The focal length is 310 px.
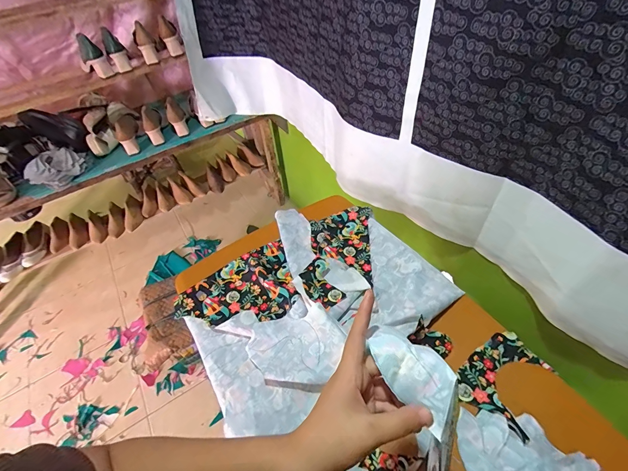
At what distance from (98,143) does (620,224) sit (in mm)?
1513

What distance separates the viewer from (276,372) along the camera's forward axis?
509 mm

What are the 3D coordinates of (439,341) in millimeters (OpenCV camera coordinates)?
(232, 195, 568)

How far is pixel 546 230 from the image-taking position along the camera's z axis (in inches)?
23.59

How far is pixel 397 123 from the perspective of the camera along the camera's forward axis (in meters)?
0.717

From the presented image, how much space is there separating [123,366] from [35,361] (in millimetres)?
396

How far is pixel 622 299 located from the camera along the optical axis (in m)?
0.527

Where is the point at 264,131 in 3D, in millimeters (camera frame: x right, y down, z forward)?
(-227, -480, 1421)

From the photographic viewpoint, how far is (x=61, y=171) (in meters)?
1.080

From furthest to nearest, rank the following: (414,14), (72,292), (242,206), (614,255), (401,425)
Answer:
(242,206) > (72,292) > (414,14) > (614,255) > (401,425)

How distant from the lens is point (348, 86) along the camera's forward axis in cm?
75.1

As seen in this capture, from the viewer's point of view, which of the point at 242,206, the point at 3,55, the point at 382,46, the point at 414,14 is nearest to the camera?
the point at 414,14

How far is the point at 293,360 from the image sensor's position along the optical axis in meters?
0.524

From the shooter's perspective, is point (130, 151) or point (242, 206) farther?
point (242, 206)

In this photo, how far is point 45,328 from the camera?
1.382 metres

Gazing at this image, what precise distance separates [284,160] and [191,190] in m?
0.494

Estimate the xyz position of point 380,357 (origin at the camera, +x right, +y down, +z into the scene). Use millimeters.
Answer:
(56, 103, 261)

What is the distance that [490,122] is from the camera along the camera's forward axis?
22.38 inches

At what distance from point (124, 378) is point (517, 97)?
1.533 m

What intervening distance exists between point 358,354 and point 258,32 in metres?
1.256

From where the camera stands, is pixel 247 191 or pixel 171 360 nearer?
pixel 171 360

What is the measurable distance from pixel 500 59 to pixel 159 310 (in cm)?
121.5

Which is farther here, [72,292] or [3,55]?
[72,292]
